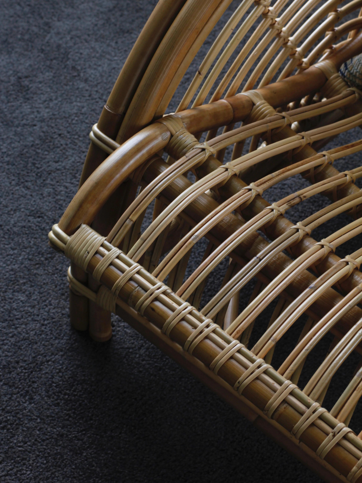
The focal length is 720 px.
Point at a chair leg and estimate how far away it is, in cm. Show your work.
Position in the image: (78, 302)
Endpoints: (75, 264), (79, 330)
Size in the image = √((79 - 75)² + (330 - 264)²) = 66 px
True size ≈ 12.0 cm
Depth = focal length · true size / size in the image = 720 · 12.0 / 66 = 130.9 cm
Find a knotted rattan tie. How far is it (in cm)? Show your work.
Position in the image: (95, 297)
Endpoints: (67, 277), (115, 306)
Size in the image = √((115 - 67)² + (306 - 277)²) = 56 px
True size ≈ 8.7 cm
Depth = focal length · true size / size in the image = 720 · 8.7 / 56 = 111.9 cm
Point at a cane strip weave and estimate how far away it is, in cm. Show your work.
Position in the image: (250, 375)
Endpoints: (235, 389), (263, 361)
Size in the image = √((263 - 235)² + (389 - 361)²) = 40 px
True size ≈ 5.4 cm
Depth = focal length · true size / size in the image = 720 · 5.4 / 40 = 97.2 cm
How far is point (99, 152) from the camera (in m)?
1.15
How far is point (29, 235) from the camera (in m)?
1.52
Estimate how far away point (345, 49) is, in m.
1.35
